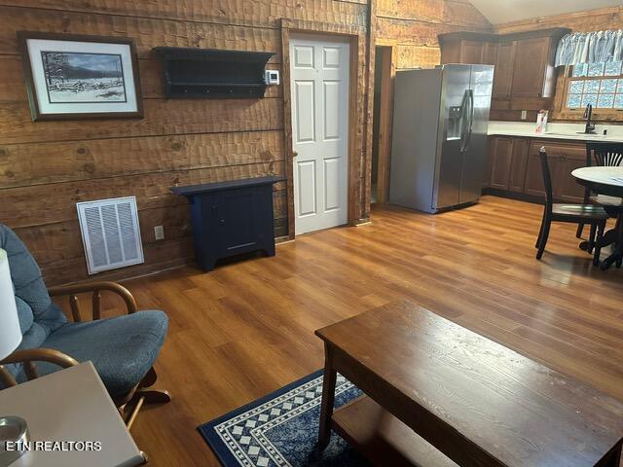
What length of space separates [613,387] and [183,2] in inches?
150

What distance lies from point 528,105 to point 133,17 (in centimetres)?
527

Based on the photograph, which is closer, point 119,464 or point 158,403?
point 119,464

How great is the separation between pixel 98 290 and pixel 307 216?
2.90 metres

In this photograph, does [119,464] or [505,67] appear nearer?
[119,464]

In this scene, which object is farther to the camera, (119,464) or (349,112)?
(349,112)

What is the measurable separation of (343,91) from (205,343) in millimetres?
3162

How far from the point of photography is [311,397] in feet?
6.90

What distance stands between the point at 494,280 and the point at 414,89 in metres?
2.82

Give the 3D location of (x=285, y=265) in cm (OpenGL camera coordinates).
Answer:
(-23, -28, -385)

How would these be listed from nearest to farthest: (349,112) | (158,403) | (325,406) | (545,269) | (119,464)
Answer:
(119,464) < (325,406) < (158,403) < (545,269) < (349,112)

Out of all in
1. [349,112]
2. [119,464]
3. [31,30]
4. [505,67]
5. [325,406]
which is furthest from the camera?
[505,67]

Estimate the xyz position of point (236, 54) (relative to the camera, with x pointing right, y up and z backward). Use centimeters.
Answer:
(-63, 149, -357)

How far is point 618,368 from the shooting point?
7.61 feet

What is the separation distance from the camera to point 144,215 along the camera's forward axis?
3564 millimetres

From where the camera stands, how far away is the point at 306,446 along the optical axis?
1.82 m

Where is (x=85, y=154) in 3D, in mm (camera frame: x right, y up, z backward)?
(-1691, 593, -3205)

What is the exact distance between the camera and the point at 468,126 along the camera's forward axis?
209 inches

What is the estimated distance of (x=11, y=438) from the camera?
3.03ft

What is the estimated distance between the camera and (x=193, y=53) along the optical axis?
3.34 metres

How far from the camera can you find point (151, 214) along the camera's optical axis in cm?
360

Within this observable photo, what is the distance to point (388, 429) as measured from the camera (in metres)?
1.73

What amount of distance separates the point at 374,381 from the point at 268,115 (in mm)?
3093
